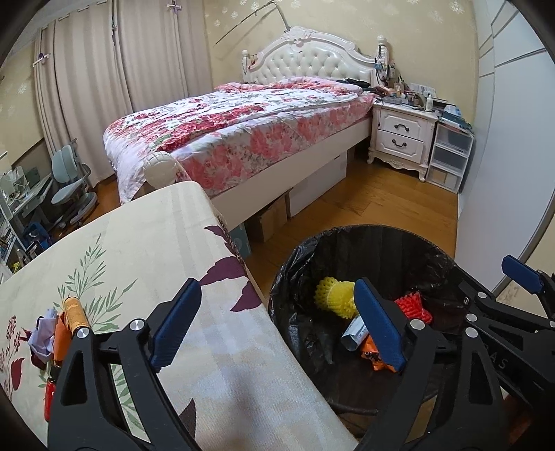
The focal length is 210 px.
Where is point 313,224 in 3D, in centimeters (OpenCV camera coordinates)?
(19.1, 0.3, 117.8)

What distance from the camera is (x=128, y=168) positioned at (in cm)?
51.4

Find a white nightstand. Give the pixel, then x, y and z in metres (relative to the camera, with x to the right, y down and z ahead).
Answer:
[402, 135], at (0.959, -0.682, 1.356)

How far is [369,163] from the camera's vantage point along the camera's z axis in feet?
5.538

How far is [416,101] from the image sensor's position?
129.6cm

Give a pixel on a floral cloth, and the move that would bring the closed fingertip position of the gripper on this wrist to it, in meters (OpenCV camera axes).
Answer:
(145, 250), offset (-0.153, -0.004, 0.083)

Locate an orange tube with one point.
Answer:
(74,312)

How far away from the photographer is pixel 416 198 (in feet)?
4.216

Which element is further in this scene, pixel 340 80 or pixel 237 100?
pixel 340 80

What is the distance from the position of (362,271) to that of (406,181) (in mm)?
1509

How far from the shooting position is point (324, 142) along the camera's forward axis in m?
1.082

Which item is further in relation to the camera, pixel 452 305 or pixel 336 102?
pixel 336 102

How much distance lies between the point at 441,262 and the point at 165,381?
35.8 cm

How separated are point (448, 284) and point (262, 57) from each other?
2.895 m

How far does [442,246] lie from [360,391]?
1.133 meters

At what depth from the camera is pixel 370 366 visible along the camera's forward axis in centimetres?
21.6

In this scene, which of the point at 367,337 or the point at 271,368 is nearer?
the point at 271,368

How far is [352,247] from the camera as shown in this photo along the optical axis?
0.316 metres

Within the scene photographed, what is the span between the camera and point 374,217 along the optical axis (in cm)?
118.4

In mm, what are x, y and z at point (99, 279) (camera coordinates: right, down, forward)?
(-210, 65, 179)

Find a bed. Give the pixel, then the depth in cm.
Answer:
(242, 125), 68.8 cm
